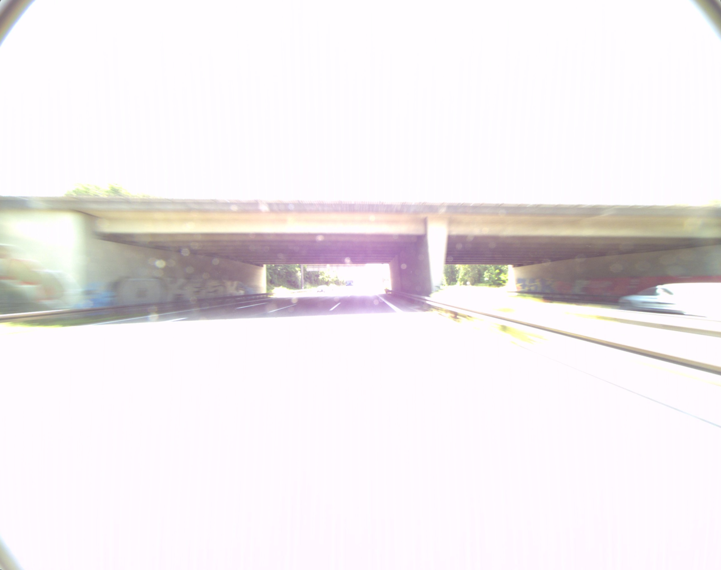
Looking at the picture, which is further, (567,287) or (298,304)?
(567,287)

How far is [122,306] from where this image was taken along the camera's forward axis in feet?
56.0

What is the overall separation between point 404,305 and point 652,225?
17959 millimetres

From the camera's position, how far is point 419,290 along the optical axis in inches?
799

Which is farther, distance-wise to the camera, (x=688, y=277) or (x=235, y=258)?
(x=235, y=258)

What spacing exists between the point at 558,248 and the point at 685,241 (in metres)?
8.58

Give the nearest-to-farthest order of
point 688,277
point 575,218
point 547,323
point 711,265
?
point 547,323
point 575,218
point 711,265
point 688,277

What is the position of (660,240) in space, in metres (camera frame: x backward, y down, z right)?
(-20.60, -3.87, 24.30)

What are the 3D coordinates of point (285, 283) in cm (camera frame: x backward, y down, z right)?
(-6084, -110, -1839)

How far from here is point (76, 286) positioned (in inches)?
570

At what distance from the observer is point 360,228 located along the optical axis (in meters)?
16.4

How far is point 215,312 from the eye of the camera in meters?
17.6

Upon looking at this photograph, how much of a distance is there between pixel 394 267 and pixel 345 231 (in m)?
19.9

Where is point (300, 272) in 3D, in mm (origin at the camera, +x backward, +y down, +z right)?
(-67521, -4131, -16373)

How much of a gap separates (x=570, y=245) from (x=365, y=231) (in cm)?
1989

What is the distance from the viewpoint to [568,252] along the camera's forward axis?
28.8 meters

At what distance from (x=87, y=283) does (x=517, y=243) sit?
2899 centimetres

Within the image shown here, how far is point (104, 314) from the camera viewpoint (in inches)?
624

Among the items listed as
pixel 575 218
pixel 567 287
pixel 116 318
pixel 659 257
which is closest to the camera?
pixel 116 318

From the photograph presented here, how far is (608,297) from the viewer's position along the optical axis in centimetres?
2478

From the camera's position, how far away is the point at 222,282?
2907 centimetres

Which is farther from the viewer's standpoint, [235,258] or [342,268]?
[342,268]

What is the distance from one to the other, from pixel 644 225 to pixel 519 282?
25.5 meters
